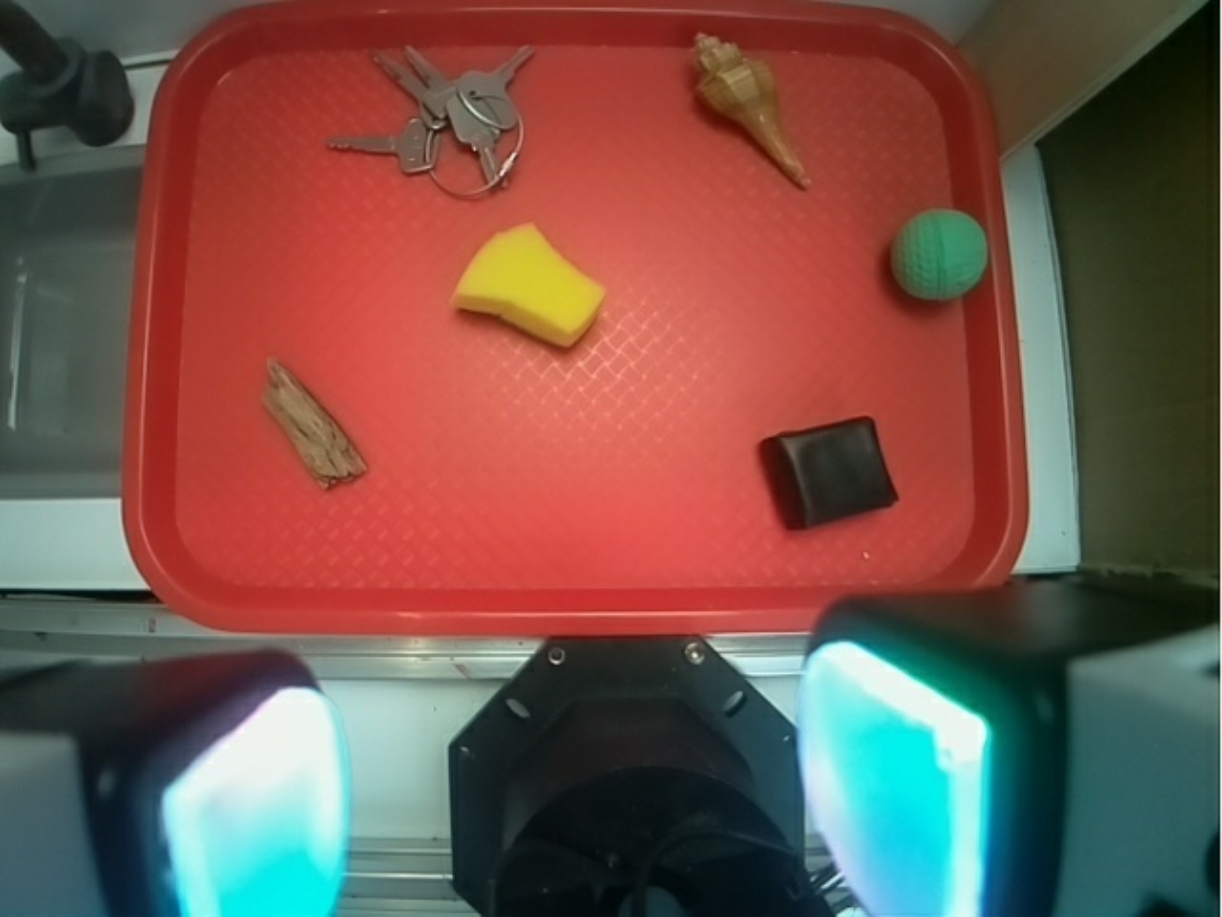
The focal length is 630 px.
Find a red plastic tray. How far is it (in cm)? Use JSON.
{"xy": [193, 575], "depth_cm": 28.0}
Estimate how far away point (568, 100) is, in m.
0.302
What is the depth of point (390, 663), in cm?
28.5
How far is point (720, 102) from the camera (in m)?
0.288
